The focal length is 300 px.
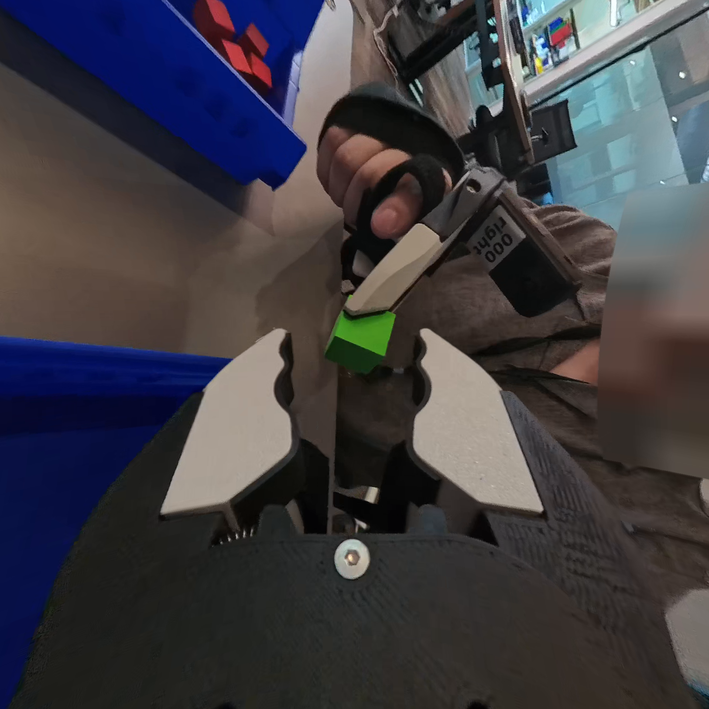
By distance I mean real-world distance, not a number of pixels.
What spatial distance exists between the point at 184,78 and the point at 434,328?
34.5 centimetres

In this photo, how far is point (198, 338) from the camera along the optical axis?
273mm

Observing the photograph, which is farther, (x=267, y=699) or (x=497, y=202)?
(x=497, y=202)

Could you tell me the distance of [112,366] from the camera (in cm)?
15.4

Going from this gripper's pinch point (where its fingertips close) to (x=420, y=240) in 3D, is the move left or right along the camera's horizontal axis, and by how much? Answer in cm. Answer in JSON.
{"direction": "right", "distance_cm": 3.2}

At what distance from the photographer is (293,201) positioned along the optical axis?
1.274ft

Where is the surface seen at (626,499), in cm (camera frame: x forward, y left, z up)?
(28.5, -26.0, -13.9)

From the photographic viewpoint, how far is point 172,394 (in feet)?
0.788

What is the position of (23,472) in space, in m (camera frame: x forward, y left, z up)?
(0.180, 0.200, -0.071)

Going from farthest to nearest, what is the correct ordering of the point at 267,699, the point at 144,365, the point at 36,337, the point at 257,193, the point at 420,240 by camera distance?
1. the point at 257,193
2. the point at 36,337
3. the point at 144,365
4. the point at 420,240
5. the point at 267,699

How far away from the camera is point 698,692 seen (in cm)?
218.7

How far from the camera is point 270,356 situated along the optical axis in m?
0.106

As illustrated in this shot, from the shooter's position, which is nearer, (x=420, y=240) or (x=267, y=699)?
(x=267, y=699)

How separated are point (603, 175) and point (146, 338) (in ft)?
16.900

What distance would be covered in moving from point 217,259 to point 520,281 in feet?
0.893

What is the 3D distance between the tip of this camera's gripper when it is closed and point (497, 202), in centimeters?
15.2

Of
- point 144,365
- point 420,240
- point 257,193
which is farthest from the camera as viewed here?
point 257,193

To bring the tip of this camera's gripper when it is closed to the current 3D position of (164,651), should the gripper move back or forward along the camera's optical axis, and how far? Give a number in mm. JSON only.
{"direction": "back", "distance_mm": 103}

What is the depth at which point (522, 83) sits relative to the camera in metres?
2.093

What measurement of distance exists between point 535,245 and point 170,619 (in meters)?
0.240

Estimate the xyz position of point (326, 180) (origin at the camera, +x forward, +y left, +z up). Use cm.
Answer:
(22.0, 2.0, 12.9)

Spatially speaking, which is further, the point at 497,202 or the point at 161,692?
the point at 497,202

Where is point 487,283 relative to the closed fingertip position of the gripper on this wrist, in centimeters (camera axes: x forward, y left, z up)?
(25.7, -17.9, 8.6)

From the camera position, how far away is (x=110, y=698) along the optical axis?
0.121 feet

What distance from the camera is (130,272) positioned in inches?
9.39

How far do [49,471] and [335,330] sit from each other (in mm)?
209

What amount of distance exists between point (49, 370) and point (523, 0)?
5939mm
